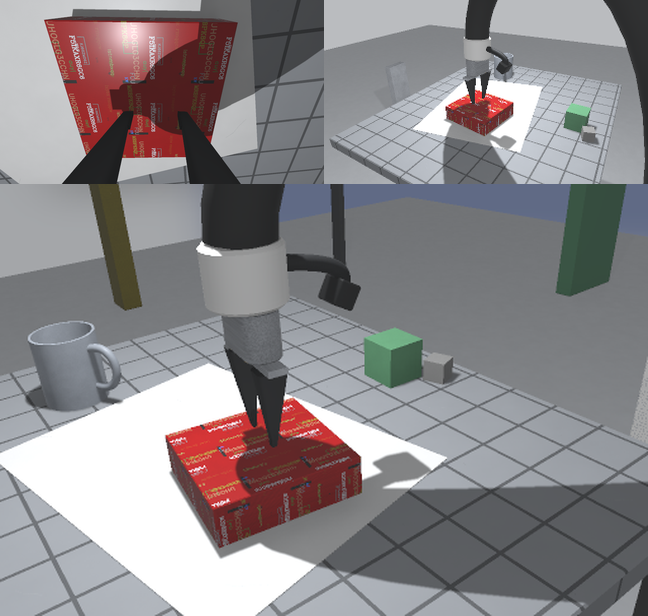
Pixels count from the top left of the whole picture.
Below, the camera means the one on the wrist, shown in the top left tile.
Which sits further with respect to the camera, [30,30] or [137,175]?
[137,175]

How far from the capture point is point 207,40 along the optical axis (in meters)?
0.117

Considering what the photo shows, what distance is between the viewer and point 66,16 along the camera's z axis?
14.3cm

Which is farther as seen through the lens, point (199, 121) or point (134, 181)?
point (134, 181)

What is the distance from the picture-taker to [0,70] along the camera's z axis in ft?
0.542

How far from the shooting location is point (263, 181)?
276mm

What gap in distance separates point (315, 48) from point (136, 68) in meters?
0.187

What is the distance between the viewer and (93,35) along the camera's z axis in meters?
0.113

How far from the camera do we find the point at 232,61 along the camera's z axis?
0.168 metres

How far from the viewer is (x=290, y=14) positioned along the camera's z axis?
0.487 ft

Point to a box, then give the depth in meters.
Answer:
(143,76), 0.129 meters

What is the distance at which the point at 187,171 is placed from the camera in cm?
25.5

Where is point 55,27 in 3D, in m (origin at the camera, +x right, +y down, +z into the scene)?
(-0.074, -0.045, 0.109)

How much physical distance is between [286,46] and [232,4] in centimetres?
7.4

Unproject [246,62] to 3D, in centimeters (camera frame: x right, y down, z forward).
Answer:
(9.1, -3.1, 16.9)

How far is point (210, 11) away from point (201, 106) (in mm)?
87

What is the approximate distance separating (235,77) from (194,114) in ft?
0.230

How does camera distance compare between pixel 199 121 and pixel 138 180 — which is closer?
pixel 199 121
